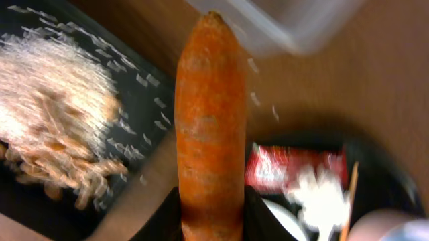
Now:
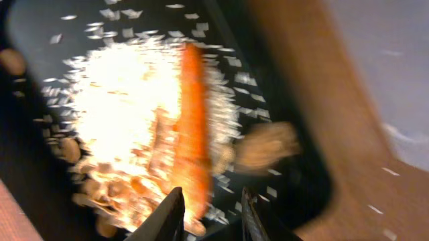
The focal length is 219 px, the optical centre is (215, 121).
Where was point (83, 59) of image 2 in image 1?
out of view
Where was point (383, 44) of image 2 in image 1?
out of view
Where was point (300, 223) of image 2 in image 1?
hidden
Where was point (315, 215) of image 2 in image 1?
hidden
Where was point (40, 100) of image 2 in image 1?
out of view
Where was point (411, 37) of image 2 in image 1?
out of view
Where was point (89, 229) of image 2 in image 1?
[40, 197]
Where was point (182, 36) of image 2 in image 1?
[35, 29]
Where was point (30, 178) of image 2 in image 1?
out of view
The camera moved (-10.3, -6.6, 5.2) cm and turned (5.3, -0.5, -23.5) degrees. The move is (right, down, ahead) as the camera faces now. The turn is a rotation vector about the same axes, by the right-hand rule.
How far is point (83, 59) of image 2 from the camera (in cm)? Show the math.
Same point in image 1: out of view, so can't triangulate
Depth by eye ~ 16.6 cm
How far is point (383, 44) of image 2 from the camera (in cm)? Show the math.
Same point in image 1: out of view, so can't triangulate
Depth by eye ~ 19.2 cm
